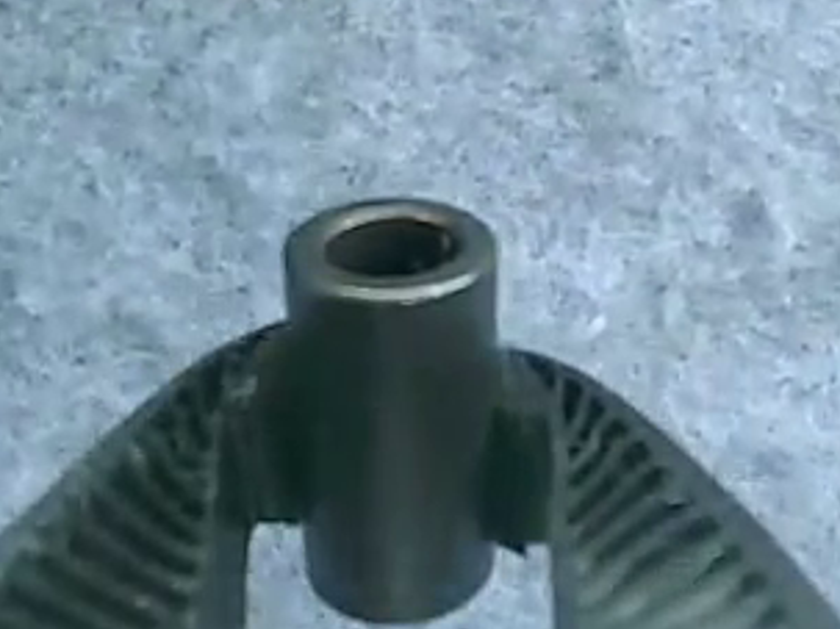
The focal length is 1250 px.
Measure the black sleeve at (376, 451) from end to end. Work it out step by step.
Actual size ≈ 3.9 cm
Endpoints: (374, 622), (381, 201)
Size in pixels = √((381 - 374)² + (622 - 201)²) = 421 px
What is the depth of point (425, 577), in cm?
11.4
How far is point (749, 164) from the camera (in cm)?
16.5
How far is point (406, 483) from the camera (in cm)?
10.9
